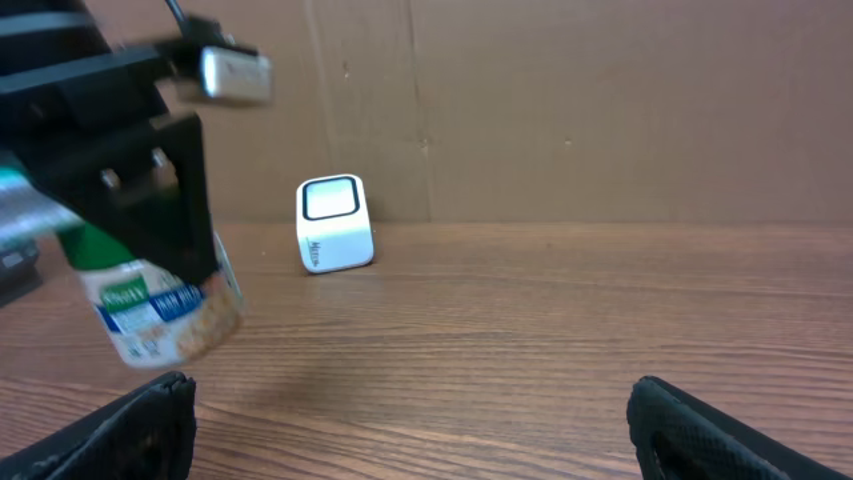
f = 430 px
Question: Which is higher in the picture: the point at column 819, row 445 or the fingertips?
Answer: the fingertips

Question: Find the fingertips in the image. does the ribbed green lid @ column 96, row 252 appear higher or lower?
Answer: higher

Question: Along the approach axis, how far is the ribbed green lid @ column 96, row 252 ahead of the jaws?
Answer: 10.2 cm

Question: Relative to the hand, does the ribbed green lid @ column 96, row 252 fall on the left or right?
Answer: left

